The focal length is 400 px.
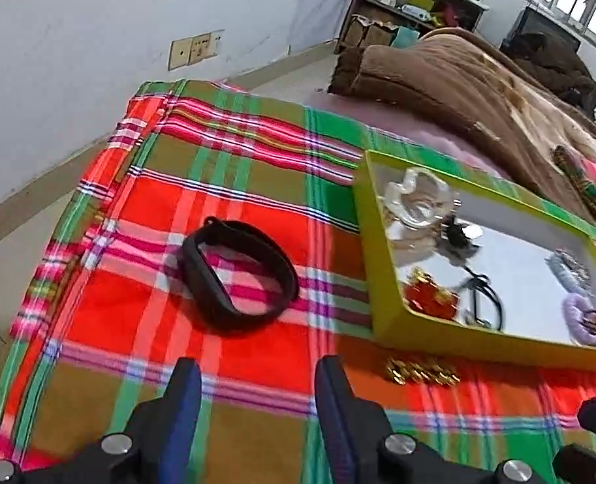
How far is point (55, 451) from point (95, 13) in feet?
2.787

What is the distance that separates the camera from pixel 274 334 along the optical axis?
0.194m

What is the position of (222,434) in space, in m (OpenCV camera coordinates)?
(-0.030, 0.080, 0.151)

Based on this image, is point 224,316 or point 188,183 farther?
point 188,183

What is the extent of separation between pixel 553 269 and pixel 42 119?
0.907 meters

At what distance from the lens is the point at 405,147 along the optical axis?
0.392m

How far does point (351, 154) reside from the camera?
35.0 centimetres

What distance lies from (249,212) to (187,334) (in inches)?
3.84

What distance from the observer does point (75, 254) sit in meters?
0.187

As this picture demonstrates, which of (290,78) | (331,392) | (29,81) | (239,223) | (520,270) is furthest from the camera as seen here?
(290,78)

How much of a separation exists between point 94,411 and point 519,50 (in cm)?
256.0

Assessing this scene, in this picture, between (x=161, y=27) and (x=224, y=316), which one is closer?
(x=224, y=316)

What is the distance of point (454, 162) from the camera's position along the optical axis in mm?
414

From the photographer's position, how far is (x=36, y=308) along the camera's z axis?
15.9 centimetres

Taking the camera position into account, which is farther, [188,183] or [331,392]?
[188,183]

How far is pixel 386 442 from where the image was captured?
76 mm

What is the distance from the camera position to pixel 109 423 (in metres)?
0.136

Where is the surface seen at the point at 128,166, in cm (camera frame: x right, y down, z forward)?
(-11.1, -5.2, 24.8)

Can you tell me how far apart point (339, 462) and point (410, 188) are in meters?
0.220

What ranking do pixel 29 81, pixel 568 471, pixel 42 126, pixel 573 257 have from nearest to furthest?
pixel 568 471 → pixel 573 257 → pixel 29 81 → pixel 42 126

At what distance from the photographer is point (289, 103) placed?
373 mm

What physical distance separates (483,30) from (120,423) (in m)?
2.744

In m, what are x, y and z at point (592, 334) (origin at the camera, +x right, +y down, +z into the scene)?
(0.253, 0.073, 0.267)
